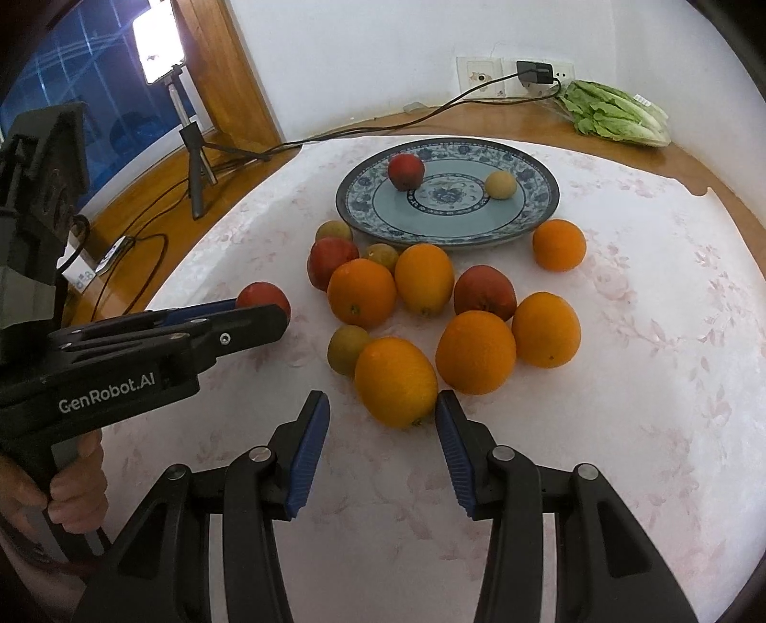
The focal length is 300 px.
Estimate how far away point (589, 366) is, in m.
0.121
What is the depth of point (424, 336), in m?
0.152
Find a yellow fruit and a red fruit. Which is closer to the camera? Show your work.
Yellow fruit: at (395, 379), depth ≈ 10.8 cm
Red fruit: at (328, 254), depth ≈ 16.3 cm
Comparison: 10.8 < 16.3
Closer to the camera: yellow fruit
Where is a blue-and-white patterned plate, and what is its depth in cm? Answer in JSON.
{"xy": [450, 213], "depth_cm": 20.1}
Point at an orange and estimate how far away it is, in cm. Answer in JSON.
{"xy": [477, 347], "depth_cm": 10.8}
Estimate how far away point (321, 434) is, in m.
0.099
